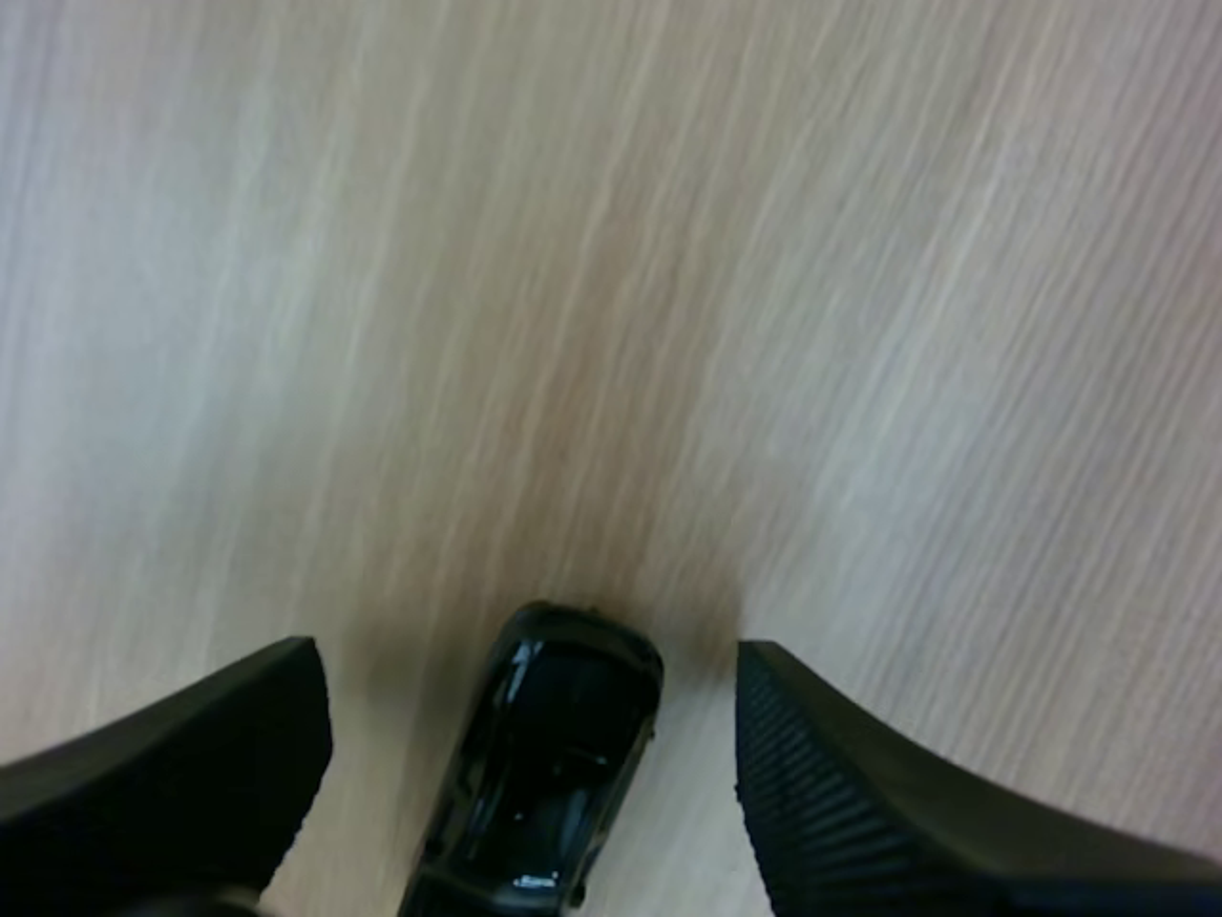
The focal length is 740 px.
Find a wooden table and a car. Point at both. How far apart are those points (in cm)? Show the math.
Wooden table: pixel (573, 287), depth ≈ 11.7 cm
Car: pixel (543, 763), depth ≈ 11.1 cm
Offset across the image ≈ 7.3 cm
Depth offset = 11.7 - 11.1 = 0.6 cm
Distance = √(offset across the image² + depth offset²) = √(7.3² + 0.6²) = 7.3 cm
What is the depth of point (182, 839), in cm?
8.0
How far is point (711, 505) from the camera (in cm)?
12.5
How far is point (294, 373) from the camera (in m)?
0.12
